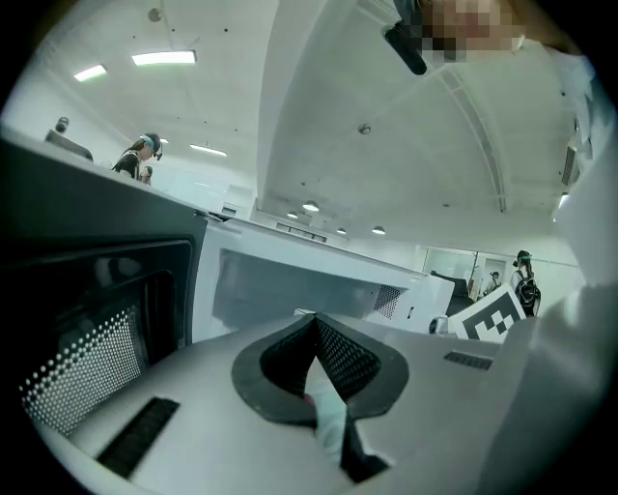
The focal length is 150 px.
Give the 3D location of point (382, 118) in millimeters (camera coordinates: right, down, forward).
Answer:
(1269, -2211, 1906)

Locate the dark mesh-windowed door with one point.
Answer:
[87,329]

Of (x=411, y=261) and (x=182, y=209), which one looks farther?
(x=411, y=261)

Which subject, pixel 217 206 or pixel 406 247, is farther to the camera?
pixel 406 247

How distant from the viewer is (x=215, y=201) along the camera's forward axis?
4274 millimetres

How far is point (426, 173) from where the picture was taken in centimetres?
268.1

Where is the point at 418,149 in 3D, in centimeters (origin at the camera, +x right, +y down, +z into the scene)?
(217.2, -191.7, 220.3)

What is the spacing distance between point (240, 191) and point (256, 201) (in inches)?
28.09

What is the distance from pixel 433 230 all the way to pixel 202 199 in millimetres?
8221

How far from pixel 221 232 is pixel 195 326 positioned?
0.358 ft

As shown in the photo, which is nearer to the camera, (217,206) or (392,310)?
(392,310)

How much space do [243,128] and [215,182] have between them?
82.20 inches

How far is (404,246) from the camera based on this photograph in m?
5.877

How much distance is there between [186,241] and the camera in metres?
0.084

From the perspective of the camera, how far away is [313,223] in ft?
23.629

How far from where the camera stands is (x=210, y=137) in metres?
3.447

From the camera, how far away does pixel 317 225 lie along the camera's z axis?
23.933ft

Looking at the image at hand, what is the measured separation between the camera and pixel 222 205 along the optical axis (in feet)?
14.438
